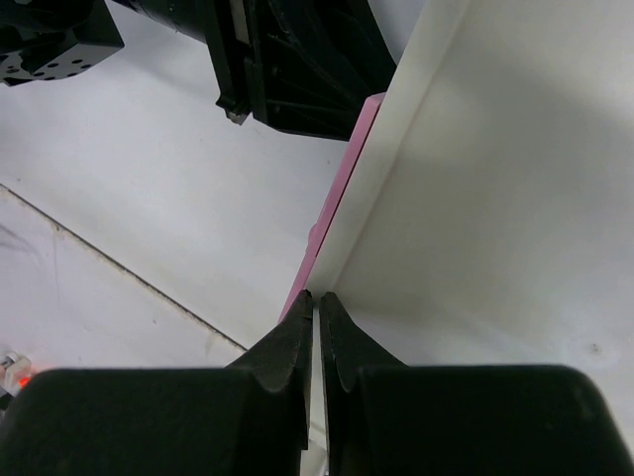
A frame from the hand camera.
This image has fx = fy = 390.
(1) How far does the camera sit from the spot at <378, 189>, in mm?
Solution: Close to 116 mm.
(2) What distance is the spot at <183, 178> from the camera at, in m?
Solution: Its depth is about 0.360 m.
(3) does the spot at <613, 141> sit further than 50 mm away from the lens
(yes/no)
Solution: Yes.
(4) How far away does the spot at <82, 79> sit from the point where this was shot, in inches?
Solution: I'd say 14.1 in.
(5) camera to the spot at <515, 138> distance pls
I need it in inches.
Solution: Close to 3.9 in.
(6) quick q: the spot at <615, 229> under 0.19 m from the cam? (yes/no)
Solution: Yes.
